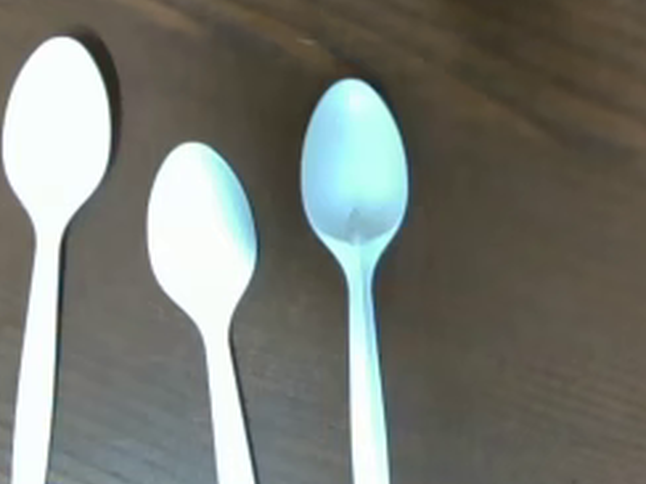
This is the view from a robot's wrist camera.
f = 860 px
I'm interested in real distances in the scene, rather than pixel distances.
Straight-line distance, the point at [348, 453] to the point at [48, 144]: 14.9 cm.
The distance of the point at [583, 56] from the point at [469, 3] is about 4.8 cm.
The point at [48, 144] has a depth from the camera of 30.1 cm.
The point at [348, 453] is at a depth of 29.7 cm.
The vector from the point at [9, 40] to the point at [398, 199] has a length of 15.5 cm.
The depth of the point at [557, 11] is 32.3 cm.
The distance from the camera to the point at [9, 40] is 31.2 cm.
